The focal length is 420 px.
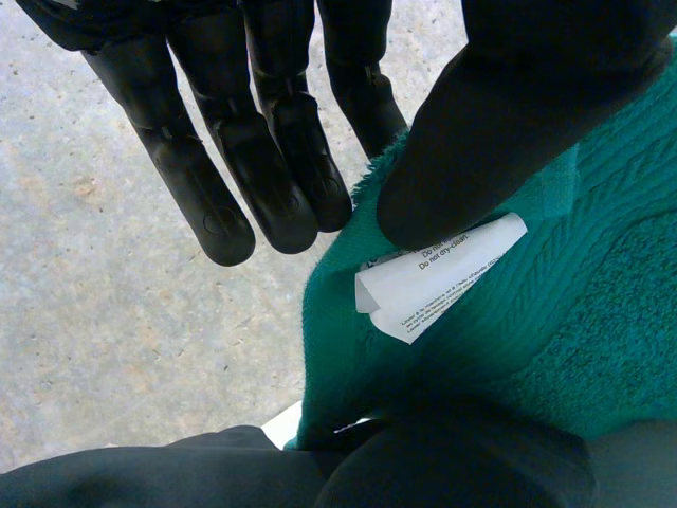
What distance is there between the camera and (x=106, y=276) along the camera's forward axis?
1.826 feet

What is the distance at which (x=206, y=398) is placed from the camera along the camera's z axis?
583mm

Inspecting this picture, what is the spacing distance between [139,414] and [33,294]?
0.207m

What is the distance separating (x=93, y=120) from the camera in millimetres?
567

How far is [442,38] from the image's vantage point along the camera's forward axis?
0.759 m

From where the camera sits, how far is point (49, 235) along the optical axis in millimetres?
540

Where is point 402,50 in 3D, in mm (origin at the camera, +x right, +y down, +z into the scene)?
(111, -367, 730)

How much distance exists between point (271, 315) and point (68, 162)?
0.346 metres

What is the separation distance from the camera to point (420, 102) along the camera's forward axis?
2.407 feet

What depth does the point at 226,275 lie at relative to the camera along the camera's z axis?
23.85 inches

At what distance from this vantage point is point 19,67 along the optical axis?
0.546 metres

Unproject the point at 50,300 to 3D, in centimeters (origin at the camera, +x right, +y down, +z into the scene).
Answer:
(-37.6, 5.5, 53.4)

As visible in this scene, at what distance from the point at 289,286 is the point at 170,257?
0.571ft

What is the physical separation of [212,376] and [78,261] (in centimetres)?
23.6

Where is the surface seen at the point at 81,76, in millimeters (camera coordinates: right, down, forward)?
(-356, -250, 568)

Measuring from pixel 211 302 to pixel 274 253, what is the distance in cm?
11.6

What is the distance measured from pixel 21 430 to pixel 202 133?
1.487 feet

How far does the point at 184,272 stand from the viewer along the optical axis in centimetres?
58.8
